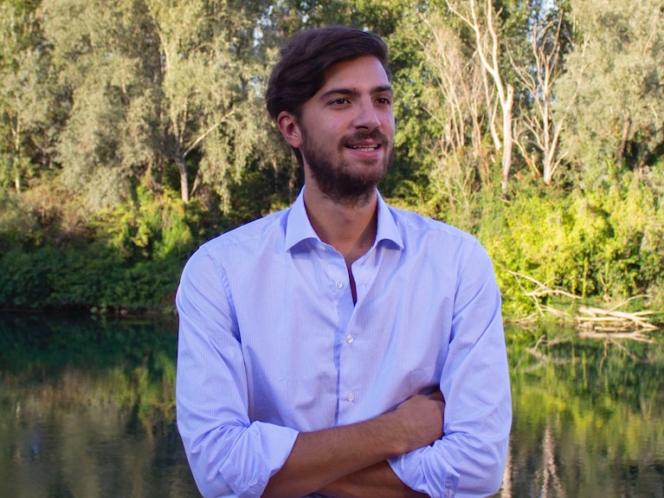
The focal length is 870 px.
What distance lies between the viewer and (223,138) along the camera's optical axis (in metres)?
22.9

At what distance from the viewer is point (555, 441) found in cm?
955

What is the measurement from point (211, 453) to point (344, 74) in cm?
89

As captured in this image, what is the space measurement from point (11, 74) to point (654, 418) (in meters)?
19.0

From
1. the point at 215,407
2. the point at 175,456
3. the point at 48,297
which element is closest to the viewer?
the point at 215,407

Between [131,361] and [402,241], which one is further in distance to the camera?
[131,361]

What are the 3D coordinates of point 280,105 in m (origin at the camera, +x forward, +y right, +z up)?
(2.09, -0.12, 0.34)

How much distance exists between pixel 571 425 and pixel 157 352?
7.68 m

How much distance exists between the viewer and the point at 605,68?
2062cm

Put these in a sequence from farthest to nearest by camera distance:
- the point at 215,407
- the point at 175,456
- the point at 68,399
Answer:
1. the point at 68,399
2. the point at 175,456
3. the point at 215,407

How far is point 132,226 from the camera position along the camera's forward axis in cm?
2282

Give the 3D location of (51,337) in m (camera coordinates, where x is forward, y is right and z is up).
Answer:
(17.07, -5.47, -1.72)

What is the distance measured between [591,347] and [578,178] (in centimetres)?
880

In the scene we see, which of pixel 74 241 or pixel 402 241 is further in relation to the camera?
pixel 74 241

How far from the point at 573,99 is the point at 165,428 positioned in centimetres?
1475

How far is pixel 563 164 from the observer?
23.8 meters

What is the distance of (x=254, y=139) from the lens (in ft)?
71.7

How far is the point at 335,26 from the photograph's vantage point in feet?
6.58

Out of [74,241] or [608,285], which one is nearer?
[608,285]

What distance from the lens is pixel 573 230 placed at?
18.2 m

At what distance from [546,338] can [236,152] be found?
10033 millimetres

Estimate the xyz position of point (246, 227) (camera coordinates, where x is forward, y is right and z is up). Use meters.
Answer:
(2.02, -0.20, 0.05)

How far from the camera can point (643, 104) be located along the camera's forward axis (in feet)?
66.7
